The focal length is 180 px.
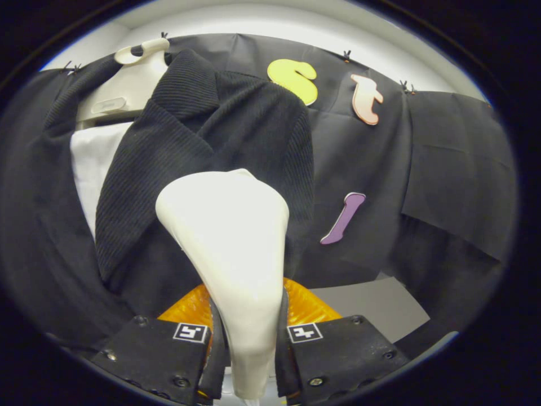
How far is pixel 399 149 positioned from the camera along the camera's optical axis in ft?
2.08

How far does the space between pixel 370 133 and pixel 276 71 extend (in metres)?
0.44

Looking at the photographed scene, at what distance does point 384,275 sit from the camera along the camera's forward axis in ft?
2.84

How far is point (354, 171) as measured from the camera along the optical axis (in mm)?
642

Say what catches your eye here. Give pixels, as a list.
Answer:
- white garment steamer [229,237]
- white shirt [93,163]
- cream mannequin bust [124,84]
- dark ribbed jacket [192,152]

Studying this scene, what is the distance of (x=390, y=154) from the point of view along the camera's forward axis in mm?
645

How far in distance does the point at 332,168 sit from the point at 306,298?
59.1 cm

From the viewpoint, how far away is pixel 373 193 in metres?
0.70

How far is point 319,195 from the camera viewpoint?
0.64m

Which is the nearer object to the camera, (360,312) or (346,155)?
(360,312)

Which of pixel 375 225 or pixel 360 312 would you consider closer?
pixel 360 312

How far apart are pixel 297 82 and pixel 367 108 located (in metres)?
0.30

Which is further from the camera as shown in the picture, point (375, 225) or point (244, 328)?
point (375, 225)

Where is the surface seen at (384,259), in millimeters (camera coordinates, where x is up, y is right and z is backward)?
(-356, 657, -830)

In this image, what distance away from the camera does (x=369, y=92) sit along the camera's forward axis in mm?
525

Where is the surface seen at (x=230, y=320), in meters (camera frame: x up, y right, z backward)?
(-0.081, -0.022, -0.086)

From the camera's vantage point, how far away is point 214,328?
0.07 m

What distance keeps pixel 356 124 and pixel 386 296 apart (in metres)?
0.69
